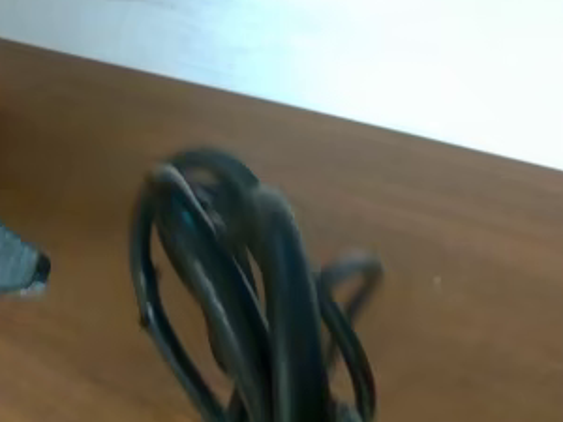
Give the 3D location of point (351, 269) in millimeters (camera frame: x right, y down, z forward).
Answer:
(70, 57, 593)

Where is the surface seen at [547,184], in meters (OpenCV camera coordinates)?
(0.285, -0.028, 0.636)

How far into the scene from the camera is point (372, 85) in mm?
709

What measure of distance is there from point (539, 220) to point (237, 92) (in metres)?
0.43

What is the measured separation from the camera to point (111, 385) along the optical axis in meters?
0.55

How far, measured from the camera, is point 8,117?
34.54 inches

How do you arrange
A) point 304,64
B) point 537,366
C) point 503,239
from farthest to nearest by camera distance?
point 304,64 → point 503,239 → point 537,366

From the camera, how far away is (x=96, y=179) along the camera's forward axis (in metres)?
0.75

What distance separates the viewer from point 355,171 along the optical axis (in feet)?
2.28

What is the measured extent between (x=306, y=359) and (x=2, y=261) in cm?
18.4

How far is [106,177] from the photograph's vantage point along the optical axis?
75.4cm

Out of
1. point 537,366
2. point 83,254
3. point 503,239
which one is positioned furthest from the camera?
point 83,254

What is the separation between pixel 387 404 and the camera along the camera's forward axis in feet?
1.62

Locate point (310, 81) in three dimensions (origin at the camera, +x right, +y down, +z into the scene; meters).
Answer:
(0.037, -0.160, 0.757)

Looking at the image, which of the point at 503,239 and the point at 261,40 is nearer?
the point at 503,239

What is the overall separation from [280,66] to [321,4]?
116 millimetres

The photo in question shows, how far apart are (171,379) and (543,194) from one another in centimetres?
41.8

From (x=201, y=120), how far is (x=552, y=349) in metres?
0.51

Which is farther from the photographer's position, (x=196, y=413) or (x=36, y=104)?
(x=36, y=104)

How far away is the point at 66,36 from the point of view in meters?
0.96

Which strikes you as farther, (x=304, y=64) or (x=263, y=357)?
(x=304, y=64)

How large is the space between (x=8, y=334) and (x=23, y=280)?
0.41 meters

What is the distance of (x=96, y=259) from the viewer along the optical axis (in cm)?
65.8
